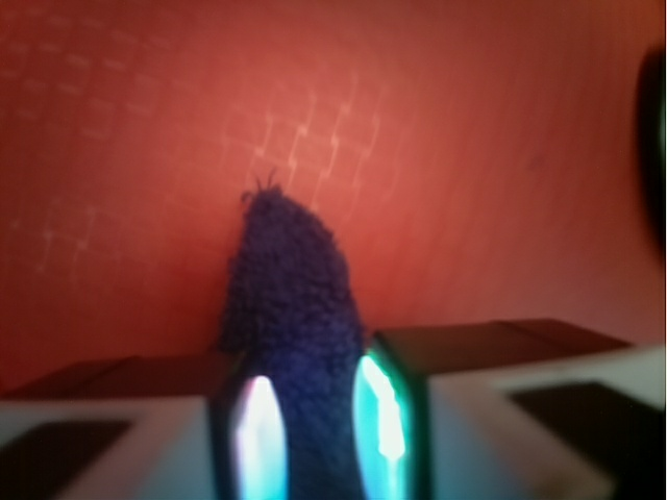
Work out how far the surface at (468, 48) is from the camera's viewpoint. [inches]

about 4.1 in

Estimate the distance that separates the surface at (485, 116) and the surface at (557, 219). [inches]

about 1.7 in

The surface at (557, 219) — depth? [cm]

about 11.2 cm

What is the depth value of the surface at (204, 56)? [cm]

about 9.5 cm

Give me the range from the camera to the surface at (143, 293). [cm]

about 9.8 cm

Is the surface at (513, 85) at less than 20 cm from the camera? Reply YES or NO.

YES

